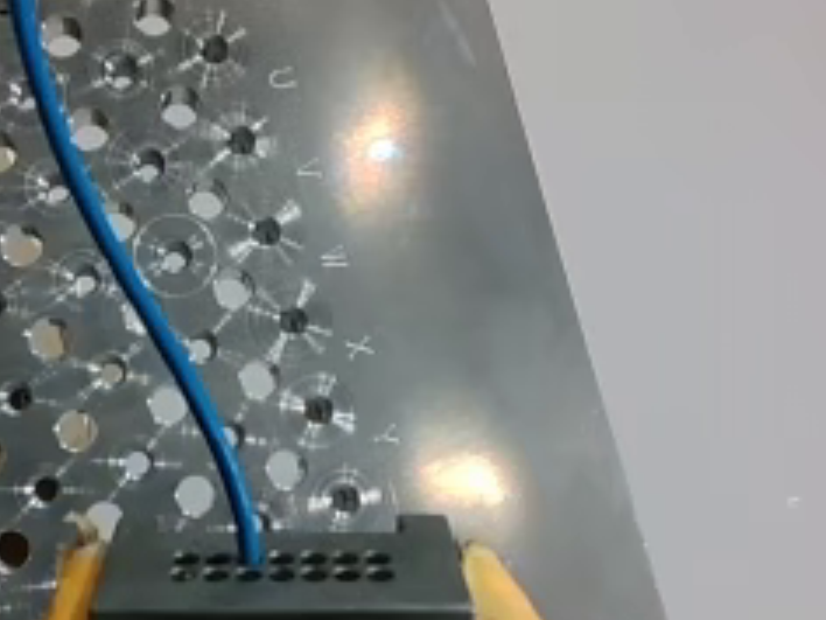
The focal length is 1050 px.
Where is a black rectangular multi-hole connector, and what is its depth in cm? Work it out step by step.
Position in the image: (344, 618)
Edges: (96, 602), (467, 602)
Size in pixels = 467 - 96 = 371 px
Physical size ≈ 3.7 cm
Depth = focal length · physical size / size in pixels = 1050 · 3.7 / 371 = 10.5 cm
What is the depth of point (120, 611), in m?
0.10
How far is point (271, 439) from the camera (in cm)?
22.3
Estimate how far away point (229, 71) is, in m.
0.23
